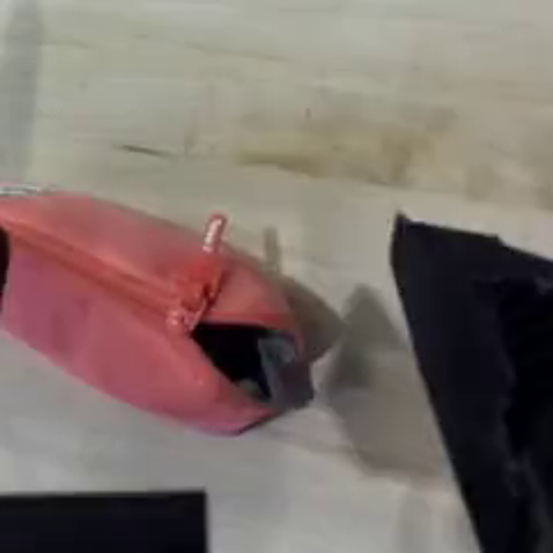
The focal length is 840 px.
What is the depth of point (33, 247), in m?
0.402
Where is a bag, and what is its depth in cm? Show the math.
Pixel: (141, 302)
Edge pixels: (74, 374), (128, 210)
Apparent size = sqrt((128 - 74)**2 + (374 - 210)**2) = 173 px
True size ~ 8.5 cm
Depth = focal length * true size / apparent size = 840 * 8.5 / 173 = 41.3 cm
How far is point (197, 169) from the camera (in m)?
0.472
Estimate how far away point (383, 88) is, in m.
0.443
